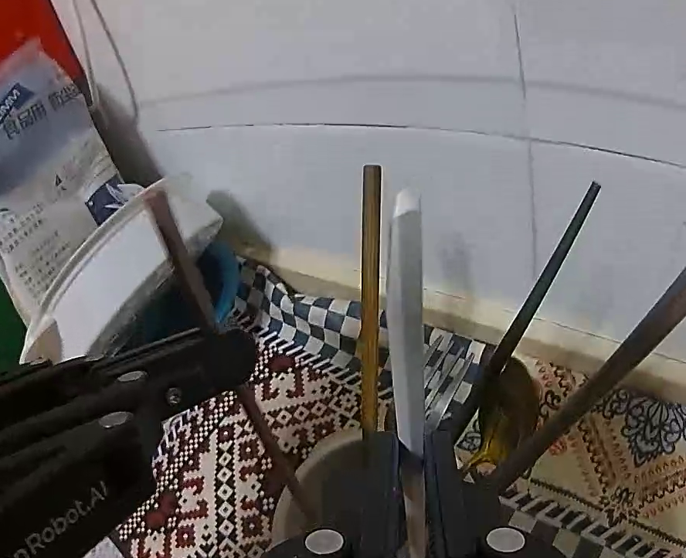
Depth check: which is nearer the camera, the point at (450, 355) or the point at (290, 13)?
the point at (290, 13)
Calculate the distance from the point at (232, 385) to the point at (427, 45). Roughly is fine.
approximately 17 cm
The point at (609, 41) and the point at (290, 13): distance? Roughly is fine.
approximately 16 cm
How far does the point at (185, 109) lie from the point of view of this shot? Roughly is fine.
approximately 35 cm
